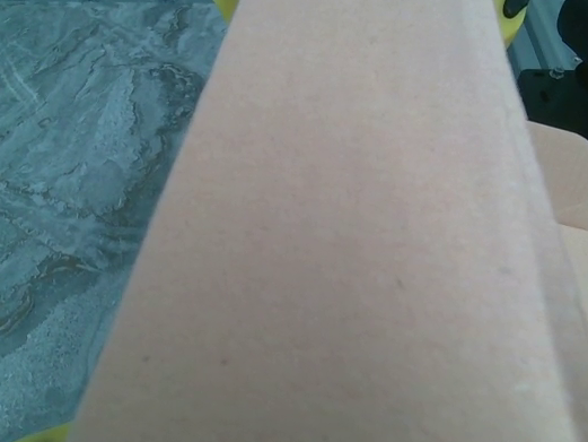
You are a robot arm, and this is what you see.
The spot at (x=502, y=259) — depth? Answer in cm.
5.5cm
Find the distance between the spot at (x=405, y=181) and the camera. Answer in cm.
6.2cm
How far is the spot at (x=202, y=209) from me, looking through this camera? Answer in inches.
2.4in
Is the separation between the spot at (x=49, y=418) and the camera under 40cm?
yes
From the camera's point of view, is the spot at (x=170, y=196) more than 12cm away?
no
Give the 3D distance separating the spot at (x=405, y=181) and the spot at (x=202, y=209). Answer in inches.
1.1in
